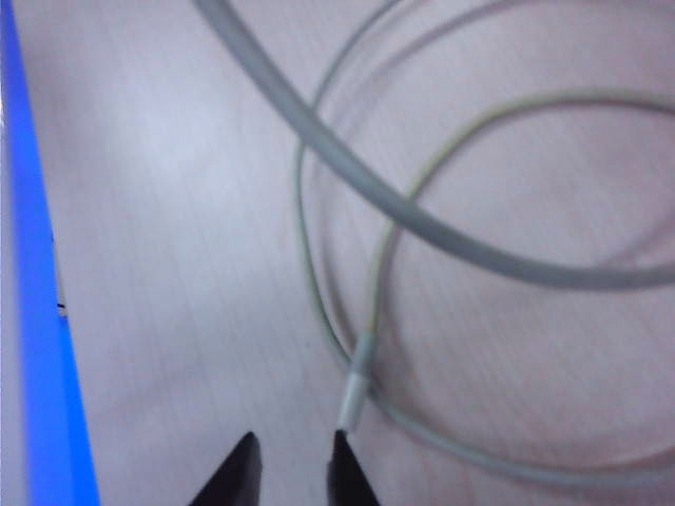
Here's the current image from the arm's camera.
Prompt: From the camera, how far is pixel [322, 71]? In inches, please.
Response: 6.8 in

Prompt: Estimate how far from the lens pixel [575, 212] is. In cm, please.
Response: 13.1 cm

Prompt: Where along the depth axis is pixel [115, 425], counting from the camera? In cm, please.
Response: 17.4 cm

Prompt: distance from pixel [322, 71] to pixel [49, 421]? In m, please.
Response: 0.187 m

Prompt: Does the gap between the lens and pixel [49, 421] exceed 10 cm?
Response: Yes

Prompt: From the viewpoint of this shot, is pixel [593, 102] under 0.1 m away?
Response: No

